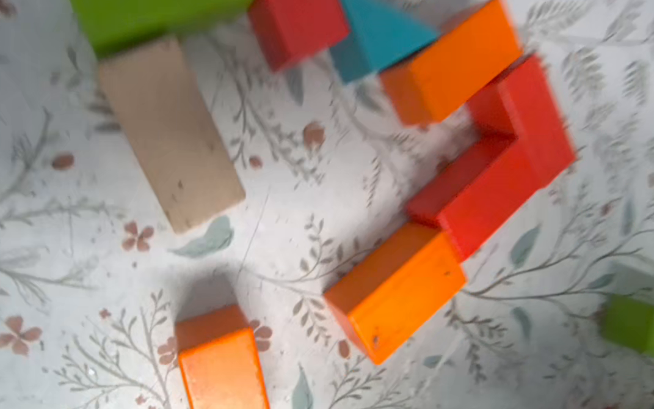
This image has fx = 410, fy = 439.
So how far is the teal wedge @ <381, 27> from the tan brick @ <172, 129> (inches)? 3.7
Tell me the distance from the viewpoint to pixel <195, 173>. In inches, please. 5.7
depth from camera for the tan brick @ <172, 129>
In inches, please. 5.6
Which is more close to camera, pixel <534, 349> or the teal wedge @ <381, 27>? teal wedge @ <381, 27>
